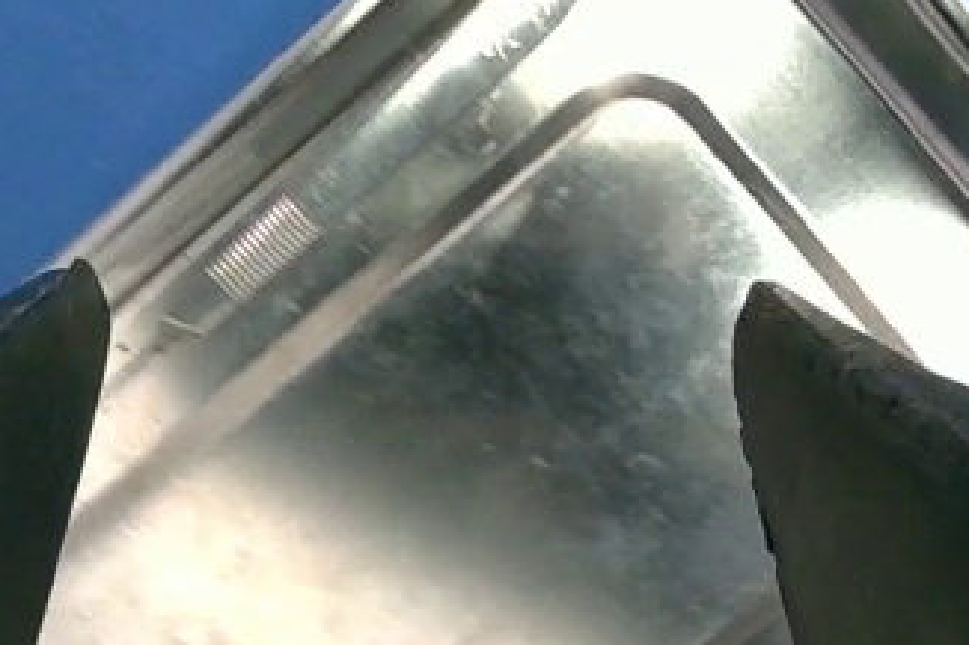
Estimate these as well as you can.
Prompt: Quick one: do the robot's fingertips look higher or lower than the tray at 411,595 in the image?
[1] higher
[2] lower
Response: [1]

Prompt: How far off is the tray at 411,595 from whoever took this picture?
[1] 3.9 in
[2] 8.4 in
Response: [2]

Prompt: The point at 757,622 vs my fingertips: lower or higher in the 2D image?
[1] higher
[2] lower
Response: [2]

